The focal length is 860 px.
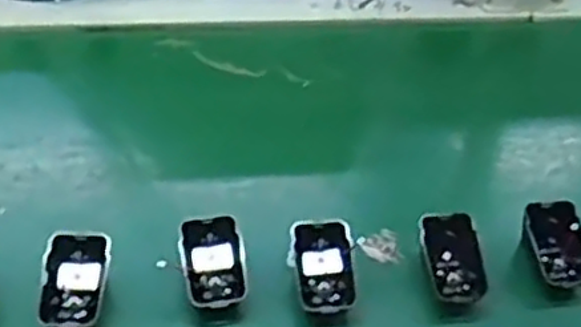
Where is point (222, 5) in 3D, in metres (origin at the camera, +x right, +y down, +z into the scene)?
(-0.074, -0.173, 0.937)

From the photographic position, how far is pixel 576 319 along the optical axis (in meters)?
0.659

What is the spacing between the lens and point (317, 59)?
0.865 m

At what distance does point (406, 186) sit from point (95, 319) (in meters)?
0.315

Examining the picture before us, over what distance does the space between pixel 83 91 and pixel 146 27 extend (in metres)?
0.092

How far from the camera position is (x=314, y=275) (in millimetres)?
658

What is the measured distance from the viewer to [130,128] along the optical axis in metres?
0.876

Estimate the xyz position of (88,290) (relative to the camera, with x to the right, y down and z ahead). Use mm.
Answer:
(-146, 91, 637)

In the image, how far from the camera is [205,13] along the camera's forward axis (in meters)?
0.930

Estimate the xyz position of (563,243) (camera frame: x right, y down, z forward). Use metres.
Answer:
(0.214, 0.063, 0.677)

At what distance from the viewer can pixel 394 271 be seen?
0.681 metres

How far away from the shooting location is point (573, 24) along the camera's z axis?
37.03 inches

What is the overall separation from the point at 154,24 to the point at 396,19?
0.259 meters

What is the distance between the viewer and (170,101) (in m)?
0.861

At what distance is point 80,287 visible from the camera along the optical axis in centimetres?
63.8

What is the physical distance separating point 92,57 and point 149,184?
0.536ft

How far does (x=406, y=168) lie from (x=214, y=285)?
249mm
